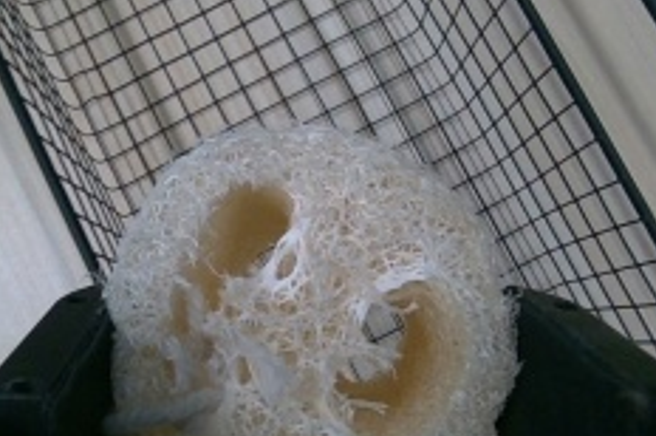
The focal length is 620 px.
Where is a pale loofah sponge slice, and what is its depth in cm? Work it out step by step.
Location: (298, 426)
Edges: (120, 332), (513, 323)
Size in the image = sqrt((513 - 120)**2 + (332 - 323)**2) = 393 px
Actual size ~ 5.0 cm
Distance = focal length * actual size / size in the image = 620 * 5.0 / 393 = 7.9 cm
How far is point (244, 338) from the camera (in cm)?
7.3
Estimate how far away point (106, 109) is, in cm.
26.1
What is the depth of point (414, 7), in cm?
25.5
